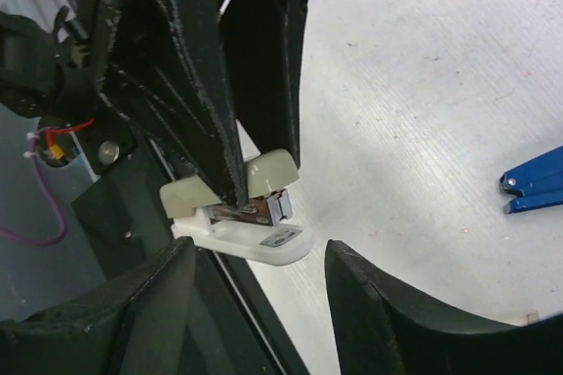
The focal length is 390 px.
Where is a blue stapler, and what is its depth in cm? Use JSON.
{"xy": [546, 181], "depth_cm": 29.8}
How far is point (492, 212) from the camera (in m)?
0.332
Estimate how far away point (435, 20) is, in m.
0.365
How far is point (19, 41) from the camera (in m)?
0.368
